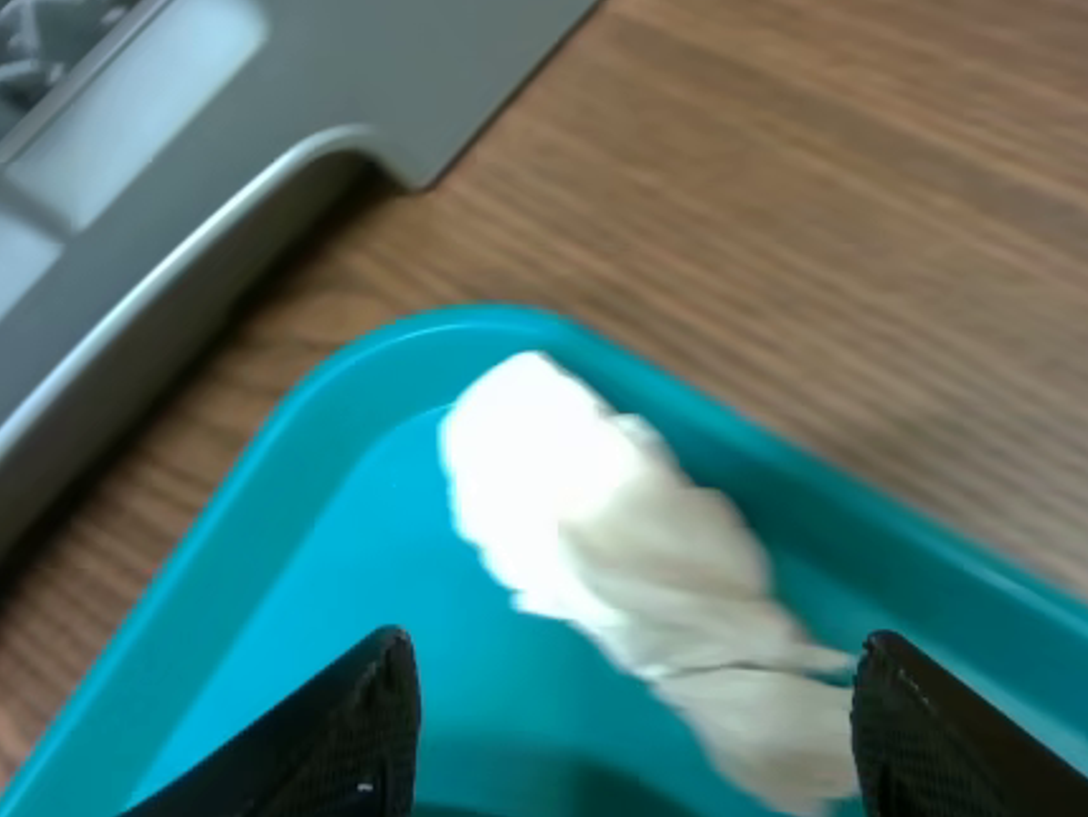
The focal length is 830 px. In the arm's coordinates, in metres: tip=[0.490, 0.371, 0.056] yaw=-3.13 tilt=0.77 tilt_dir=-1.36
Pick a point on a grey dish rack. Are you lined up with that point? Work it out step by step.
Grey dish rack: at (123, 84)
Going straight down, the gripper lands at: (674, 668)
Error right in the image ≈ -0.088 m
Error up in the image ≈ 0.092 m
Image right, in the arm's axes = (cos(yaw), sin(yaw)) = (cos(-3.13), sin(-3.13)) = (-1.000, -0.012)
Image up, in the arm's axes = (-sin(yaw), cos(yaw)) = (0.012, -1.000)
Move = error right × image right + error up × image up = -0.088 × (-1.000, -0.012) + 0.092 × (0.012, -1.000) = (0.089, -0.091) m
Target = tip + move = (0.490, 0.371) + (0.089, -0.091) = (0.579, 0.280) m
Length of the move = √(0.089² + (-0.091)²) = 0.127 m
Lined up (within 0.02 m)? 0.127 ≥ 0.02, so no
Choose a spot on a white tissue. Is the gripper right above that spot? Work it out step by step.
White tissue: at (620, 549)
Going straight down, the gripper lands at: (674, 668)
Error right in the image ≈ -0.008 m
Error up in the image ≈ 0.018 m
Image right, in the arm's axes = (cos(yaw), sin(yaw)) = (cos(-3.13), sin(-3.13)) = (-1.000, -0.012)
Image up, in the arm's axes = (-sin(yaw), cos(yaw)) = (0.012, -1.000)
Move = error right × image right + error up × image up = -0.008 × (-1.000, -0.012) + 0.018 × (0.012, -1.000) = (0.008, -0.018) m
Target = tip + move = (0.490, 0.371) + (0.008, -0.018) = (0.498, 0.353) m
Length of the move = √(0.008² + (-0.018)²) = 0.01970 m
Lined up (within 0.02 m)? 0.01970 < 0.02, so yes
